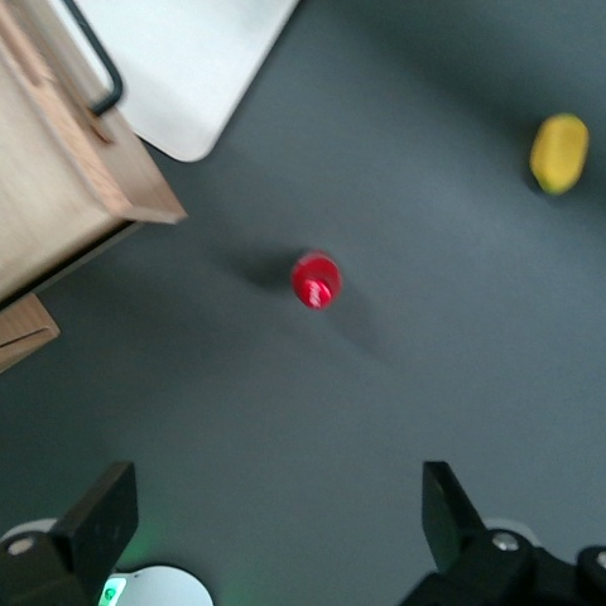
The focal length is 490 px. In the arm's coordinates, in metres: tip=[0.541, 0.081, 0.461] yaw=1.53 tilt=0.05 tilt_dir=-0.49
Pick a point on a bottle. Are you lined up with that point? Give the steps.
Bottle: pixel (316, 280)
Spot straight below the gripper: (303, 303)
Offset right in the picture ≈ 0.012 m
Offset up in the picture ≈ 0.021 m
Picture right, in the arm's axes = (cos(yaw), sin(yaw)) = (cos(1.53), sin(1.53)) = (0.041, 0.999)
Picture up, in the arm's axes = (-sin(yaw), cos(yaw)) = (-0.999, 0.041)
Move = offset right × picture right + offset up × picture up = 0.012 × (0.041, 0.999) + 0.021 × (-0.999, 0.041) = (-0.020, 0.013) m
Target = tip + move = (0.541, 0.081) + (-0.020, 0.013) = (0.521, 0.094) m
Distance to move = √((-0.020)² + 0.013²) = 0.024 m
Lined up (within 0.02 m)? 0.024 ≥ 0.02, so no
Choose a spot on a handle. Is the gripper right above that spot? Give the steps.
Handle: pixel (115, 81)
Spot straight below the gripper: (303, 303)
Offset right in the picture ≈ -0.125 m
Offset up in the picture ≈ 0.177 m
Picture right, in the arm's axes = (cos(yaw), sin(yaw)) = (cos(1.53), sin(1.53)) = (0.041, 0.999)
Picture up, in the arm's axes = (-sin(yaw), cos(yaw)) = (-0.999, 0.041)
Move = offset right × picture right + offset up × picture up = -0.125 × (0.041, 0.999) + 0.177 × (-0.999, 0.041) = (-0.182, -0.118) m
Target = tip + move = (0.541, 0.081) + (-0.182, -0.118) = (0.359, -0.037) m
Distance to move = √((-0.182)² + (-0.118)²) = 0.217 m
Lined up (within 0.02 m)? 0.217 ≥ 0.02, so no
